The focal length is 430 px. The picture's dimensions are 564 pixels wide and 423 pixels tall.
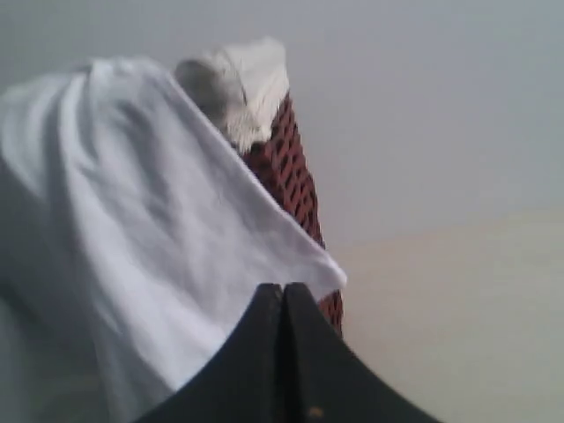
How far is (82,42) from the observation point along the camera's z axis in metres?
0.538

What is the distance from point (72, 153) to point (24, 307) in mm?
96

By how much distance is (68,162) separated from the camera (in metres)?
0.214

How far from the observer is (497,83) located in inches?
22.27

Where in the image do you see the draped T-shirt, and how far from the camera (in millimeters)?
(133, 212), 222 millimeters

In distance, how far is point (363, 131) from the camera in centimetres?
59.5

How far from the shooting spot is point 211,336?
25.1cm

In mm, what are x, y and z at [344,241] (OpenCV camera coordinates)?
(98, 75, 672)

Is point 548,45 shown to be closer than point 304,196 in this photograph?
No

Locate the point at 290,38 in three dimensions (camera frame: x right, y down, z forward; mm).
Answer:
(12, -193, 542)

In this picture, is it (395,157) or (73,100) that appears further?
(395,157)

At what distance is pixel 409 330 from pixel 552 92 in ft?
1.189

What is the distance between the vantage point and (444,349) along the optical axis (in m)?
0.454

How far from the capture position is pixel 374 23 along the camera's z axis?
1.759 ft

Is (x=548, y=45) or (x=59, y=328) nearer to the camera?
(x=59, y=328)

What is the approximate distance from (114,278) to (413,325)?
1.245ft

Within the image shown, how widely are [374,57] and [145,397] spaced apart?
0.469 m

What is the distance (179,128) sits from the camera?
22.4 cm
